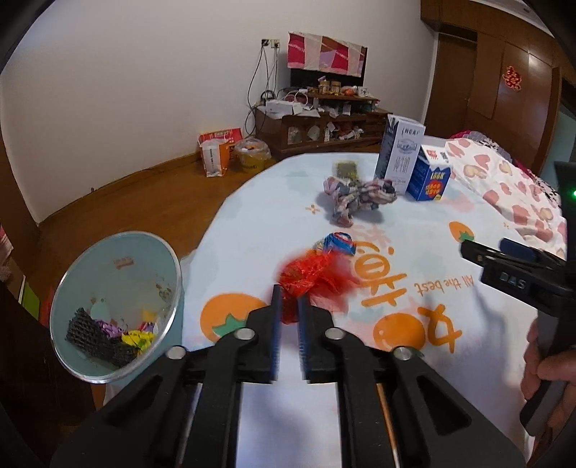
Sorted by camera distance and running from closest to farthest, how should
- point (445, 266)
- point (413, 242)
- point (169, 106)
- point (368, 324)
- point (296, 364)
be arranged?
point (296, 364)
point (368, 324)
point (445, 266)
point (413, 242)
point (169, 106)

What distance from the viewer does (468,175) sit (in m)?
0.65

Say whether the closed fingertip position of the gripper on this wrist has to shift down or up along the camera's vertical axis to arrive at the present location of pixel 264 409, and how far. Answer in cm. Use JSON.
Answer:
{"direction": "down", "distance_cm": 9.1}

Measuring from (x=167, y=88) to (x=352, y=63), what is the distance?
5.892 feet

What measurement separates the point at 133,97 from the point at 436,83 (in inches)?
175.31

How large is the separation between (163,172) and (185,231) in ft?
2.96

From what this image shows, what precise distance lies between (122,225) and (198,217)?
1.878 ft

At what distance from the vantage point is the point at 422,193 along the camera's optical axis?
331mm

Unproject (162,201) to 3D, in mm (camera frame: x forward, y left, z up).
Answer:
(1382, 888, 248)

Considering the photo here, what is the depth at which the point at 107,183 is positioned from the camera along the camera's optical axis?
1.44 meters

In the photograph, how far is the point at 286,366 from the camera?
0.15 m

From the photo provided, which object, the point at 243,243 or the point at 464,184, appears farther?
the point at 464,184

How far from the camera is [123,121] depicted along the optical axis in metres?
1.22

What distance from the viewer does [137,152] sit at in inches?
57.68

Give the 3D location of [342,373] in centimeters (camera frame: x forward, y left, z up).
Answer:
(5.9, -1.7, -4.3)

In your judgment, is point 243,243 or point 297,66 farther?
point 297,66

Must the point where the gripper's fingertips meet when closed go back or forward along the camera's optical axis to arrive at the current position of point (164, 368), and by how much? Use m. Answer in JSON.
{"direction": "back", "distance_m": 0.077}

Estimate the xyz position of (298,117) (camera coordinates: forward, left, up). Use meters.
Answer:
(1.577, -0.086, 0.945)

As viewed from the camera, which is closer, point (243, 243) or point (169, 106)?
point (243, 243)

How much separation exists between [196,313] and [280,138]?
1.68 m

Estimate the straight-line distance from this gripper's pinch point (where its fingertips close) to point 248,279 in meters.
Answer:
0.09

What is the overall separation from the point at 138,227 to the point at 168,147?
82.8 centimetres

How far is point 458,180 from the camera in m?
0.67

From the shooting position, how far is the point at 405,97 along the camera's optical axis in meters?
2.62

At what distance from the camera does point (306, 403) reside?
0.13m

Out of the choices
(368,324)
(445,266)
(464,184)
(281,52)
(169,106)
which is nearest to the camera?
(368,324)

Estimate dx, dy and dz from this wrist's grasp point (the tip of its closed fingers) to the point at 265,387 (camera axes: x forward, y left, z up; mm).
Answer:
(7, 17, -78)
